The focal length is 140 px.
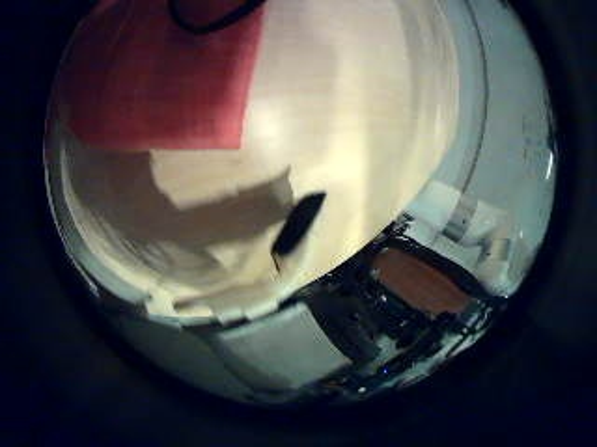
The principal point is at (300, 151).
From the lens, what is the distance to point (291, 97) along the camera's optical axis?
5.3cm

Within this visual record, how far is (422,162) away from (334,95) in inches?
7.39

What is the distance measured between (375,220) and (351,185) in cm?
8.2

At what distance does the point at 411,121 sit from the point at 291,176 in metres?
0.119

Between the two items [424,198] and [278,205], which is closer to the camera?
[278,205]

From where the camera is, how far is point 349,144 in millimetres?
75

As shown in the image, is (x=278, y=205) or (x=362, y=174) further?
(x=362, y=174)

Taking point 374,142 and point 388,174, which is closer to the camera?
point 374,142

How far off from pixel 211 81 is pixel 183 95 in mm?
11

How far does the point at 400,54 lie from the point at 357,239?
16.9 centimetres

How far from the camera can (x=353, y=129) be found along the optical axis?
0.073 metres

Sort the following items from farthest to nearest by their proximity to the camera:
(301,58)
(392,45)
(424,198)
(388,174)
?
(424,198) → (388,174) → (392,45) → (301,58)

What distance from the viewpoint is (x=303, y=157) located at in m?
0.064

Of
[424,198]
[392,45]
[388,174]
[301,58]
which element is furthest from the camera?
[424,198]

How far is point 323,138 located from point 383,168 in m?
0.068

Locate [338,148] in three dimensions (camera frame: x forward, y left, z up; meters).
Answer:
(0.072, -0.020, 0.001)

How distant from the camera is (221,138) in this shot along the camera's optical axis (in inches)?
1.63

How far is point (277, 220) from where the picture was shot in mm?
68

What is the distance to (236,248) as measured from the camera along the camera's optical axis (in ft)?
0.201

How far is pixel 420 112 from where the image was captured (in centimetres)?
11.4

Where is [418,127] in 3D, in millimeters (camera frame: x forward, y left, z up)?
(119, -123, 24)

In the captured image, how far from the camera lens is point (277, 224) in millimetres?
68

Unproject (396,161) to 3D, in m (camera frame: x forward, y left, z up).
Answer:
(0.110, -0.084, -0.009)
